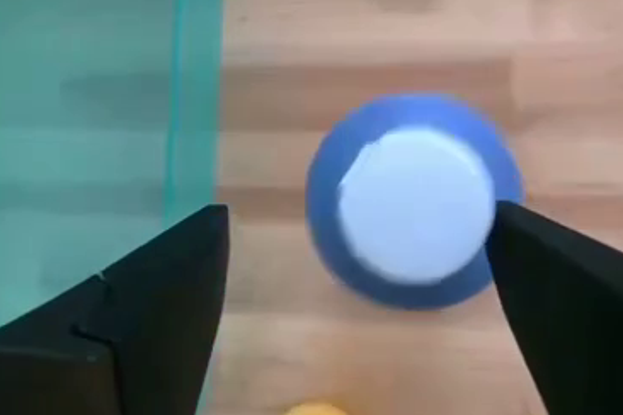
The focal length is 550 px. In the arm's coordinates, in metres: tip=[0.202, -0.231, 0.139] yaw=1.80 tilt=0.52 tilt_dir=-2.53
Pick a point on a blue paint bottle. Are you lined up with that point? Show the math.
Blue paint bottle: pixel (416, 204)
Spot straight below the gripper: (368, 219)
Gap right in the picture ≈ 0.010 m
Gap up in the picture ≈ 0.004 m
Picture right, in the arm's axes = (cos(yaw), sin(yaw)) = (cos(1.80), sin(1.80)) = (-0.227, 0.974)
Picture up, in the arm's axes = (-sin(yaw), cos(yaw)) = (-0.974, -0.227)
Move = gap right × picture right + gap up × picture up = 0.010 × (-0.227, 0.974) + 0.004 × (-0.974, -0.227) = (-0.006, 0.009) m
Goal = tip + move = (0.202, -0.231) + (-0.006, 0.009) = (0.196, -0.222) m
Distance to move = √((-0.006)² + 0.009²) = 0.011 m
Lined up (within 0.02 m)? 0.011 < 0.02, so yes
